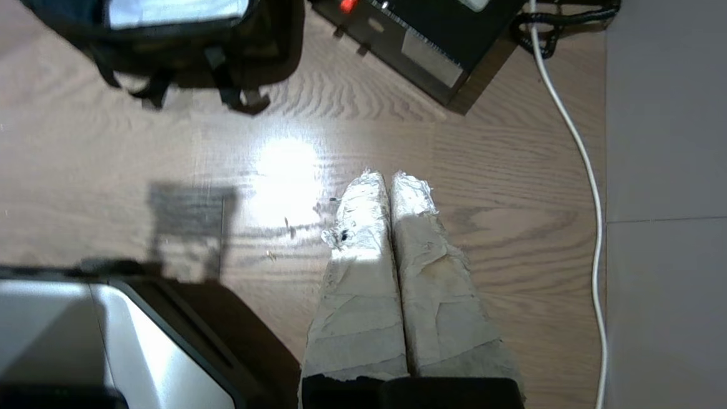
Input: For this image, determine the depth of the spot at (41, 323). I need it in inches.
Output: 14.9 inches
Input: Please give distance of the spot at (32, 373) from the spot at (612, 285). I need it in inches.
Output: 29.8 inches
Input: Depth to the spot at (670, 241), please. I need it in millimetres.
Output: 524 millimetres
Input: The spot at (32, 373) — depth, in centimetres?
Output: 38.3 centimetres
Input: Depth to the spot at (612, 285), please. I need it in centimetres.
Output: 62.9 centimetres
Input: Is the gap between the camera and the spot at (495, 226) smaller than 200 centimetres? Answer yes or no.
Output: Yes
